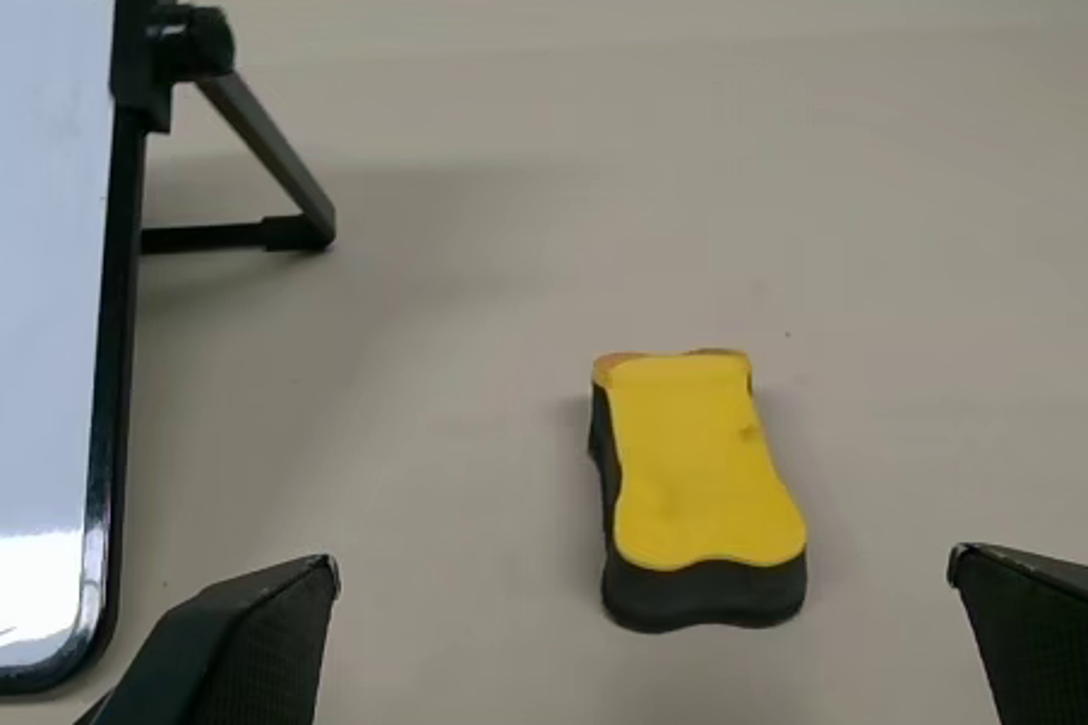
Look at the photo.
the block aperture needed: 0.04 meters
